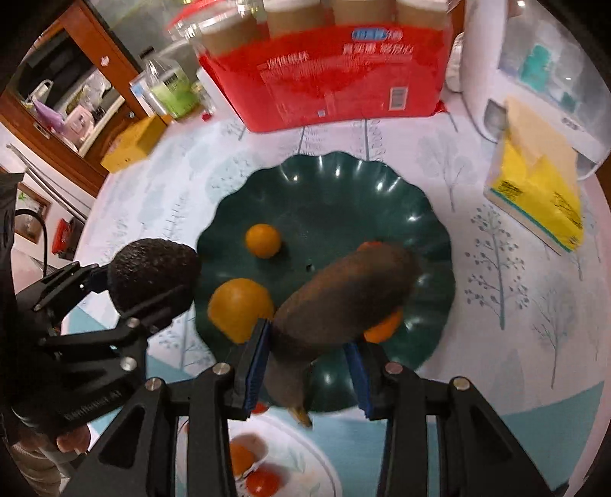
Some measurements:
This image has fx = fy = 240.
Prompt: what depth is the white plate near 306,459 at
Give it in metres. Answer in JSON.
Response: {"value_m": 0.160}

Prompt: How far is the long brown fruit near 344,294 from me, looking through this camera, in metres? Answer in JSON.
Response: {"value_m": 0.086}

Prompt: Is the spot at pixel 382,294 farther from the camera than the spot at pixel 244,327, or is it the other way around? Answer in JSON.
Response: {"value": "spot at pixel 244,327"}

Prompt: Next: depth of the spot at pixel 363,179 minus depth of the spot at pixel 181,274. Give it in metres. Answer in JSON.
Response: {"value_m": 0.083}

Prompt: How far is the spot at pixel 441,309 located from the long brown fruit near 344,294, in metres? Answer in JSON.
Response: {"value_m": 0.118}

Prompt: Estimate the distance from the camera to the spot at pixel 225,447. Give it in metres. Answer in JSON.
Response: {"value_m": 0.046}

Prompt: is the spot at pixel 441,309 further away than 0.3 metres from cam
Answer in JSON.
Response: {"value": false}

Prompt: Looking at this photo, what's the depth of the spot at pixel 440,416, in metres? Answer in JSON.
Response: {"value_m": 0.060}

